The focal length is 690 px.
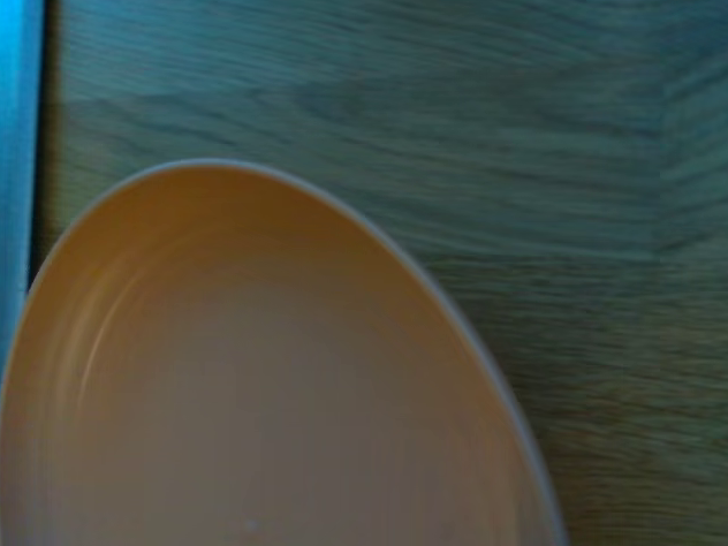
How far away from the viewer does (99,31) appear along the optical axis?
0.247 m

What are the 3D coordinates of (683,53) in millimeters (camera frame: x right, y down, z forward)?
(71, -49, 154)

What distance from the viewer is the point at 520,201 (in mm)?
171

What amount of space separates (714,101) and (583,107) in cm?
2.8

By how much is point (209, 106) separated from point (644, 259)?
139 mm

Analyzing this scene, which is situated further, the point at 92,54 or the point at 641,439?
the point at 92,54

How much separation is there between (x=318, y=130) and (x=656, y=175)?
0.093m

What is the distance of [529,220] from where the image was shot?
0.558 ft

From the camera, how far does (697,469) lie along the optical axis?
151 millimetres

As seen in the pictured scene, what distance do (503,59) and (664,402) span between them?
3.61 inches

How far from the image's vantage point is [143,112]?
235 mm

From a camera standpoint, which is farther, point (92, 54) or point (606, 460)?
point (92, 54)

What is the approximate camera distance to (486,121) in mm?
176

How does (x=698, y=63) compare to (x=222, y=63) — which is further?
(x=222, y=63)

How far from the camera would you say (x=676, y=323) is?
0.154 metres

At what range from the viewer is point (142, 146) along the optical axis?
235 millimetres

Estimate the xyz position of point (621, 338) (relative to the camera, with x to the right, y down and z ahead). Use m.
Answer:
(0.060, 0.015, 0.160)

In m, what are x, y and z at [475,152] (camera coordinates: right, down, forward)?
(0.029, -0.031, 0.177)

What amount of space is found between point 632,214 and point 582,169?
0.052 ft

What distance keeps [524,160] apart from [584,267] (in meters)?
0.030

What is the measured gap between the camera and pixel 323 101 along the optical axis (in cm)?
20.0
